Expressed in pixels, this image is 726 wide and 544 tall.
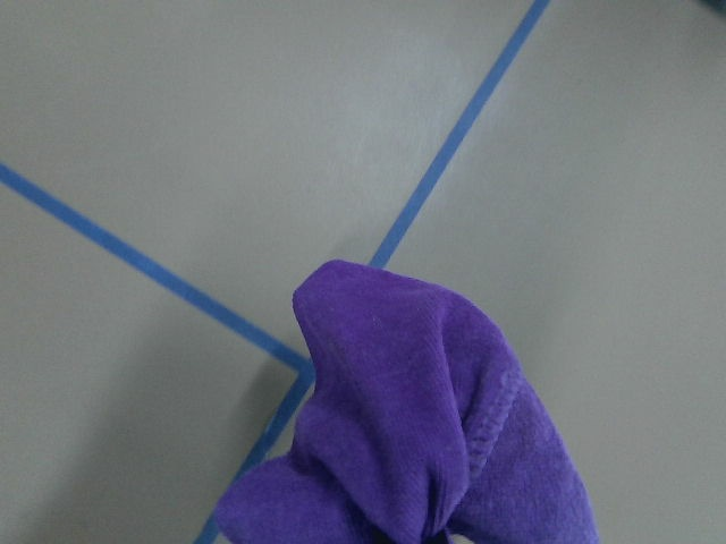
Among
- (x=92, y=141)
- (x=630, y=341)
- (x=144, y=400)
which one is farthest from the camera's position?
(x=630, y=341)

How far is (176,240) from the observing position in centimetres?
33.1

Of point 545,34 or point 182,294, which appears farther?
point 545,34

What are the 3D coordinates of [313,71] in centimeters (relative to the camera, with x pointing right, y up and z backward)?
(-3.5, 13.8, -36.4)

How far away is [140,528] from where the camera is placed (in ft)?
0.989

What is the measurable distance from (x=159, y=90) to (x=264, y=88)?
2.70 inches

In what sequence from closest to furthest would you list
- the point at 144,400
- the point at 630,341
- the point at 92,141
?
the point at 144,400
the point at 92,141
the point at 630,341

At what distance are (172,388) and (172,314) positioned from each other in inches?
1.76

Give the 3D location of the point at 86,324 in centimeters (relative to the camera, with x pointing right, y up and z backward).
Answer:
(-16.7, -3.3, -31.6)

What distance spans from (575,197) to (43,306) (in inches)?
14.05

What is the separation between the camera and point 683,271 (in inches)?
14.91

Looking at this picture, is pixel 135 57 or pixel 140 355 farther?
pixel 135 57

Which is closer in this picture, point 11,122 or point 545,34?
point 11,122

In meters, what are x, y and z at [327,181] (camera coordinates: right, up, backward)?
(-0.025, 0.059, -0.352)

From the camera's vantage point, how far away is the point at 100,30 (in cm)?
34.7

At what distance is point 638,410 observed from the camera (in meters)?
0.357

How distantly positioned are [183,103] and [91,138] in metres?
0.062

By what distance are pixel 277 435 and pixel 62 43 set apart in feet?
0.949

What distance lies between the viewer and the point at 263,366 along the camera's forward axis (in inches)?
12.84

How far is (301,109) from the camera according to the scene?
1.175ft

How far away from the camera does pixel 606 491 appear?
0.344 metres

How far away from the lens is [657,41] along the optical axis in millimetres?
407

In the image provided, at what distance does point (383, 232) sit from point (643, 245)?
190 mm
